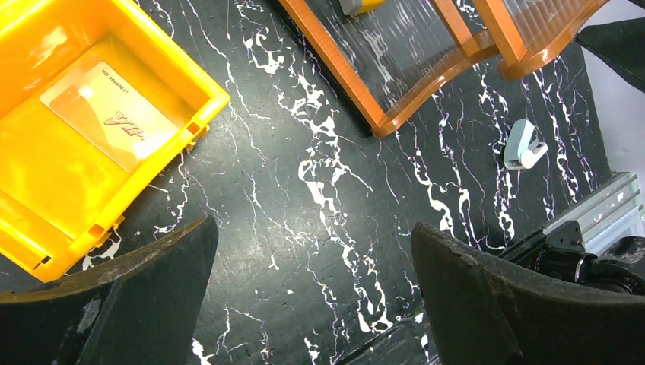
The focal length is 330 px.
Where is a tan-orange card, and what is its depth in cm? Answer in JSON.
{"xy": [93, 98], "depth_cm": 26.2}
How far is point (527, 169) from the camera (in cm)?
43.8
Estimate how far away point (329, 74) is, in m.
0.35
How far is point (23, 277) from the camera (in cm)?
24.7
